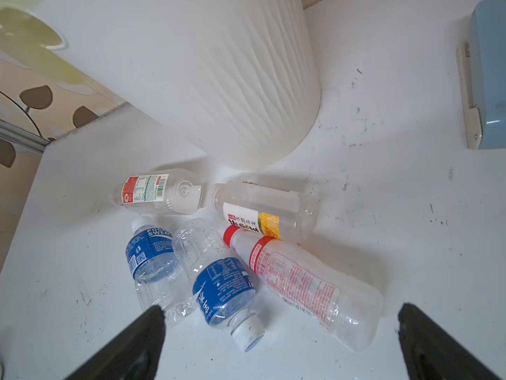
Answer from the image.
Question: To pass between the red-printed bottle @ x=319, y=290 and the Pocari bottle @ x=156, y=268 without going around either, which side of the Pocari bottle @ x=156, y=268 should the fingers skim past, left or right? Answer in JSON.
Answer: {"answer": "right"}

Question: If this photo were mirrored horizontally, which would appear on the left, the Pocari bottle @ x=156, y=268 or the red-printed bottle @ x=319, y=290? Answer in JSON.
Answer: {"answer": "the red-printed bottle"}

